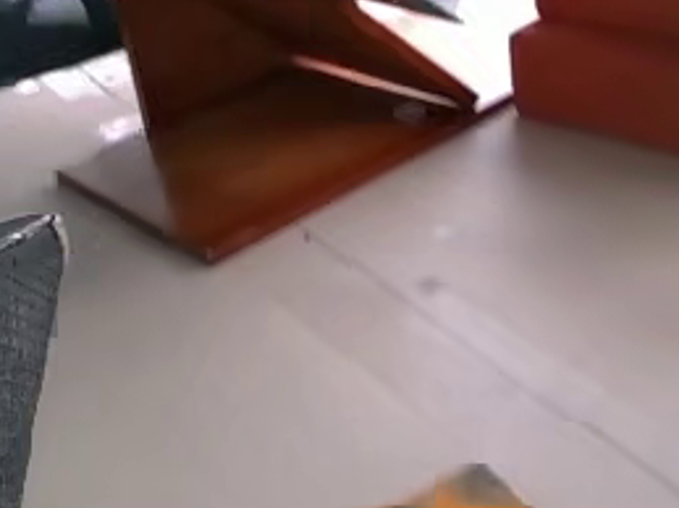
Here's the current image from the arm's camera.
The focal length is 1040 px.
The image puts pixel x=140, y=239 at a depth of 21.1 in.
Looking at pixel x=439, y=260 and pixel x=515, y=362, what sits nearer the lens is pixel x=515, y=362.
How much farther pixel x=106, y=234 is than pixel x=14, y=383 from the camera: 18.0 in.
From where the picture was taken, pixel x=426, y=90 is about 23.7 in away.
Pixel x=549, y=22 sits 21.0 in from the camera.
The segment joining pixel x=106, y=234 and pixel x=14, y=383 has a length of 18.4 in.
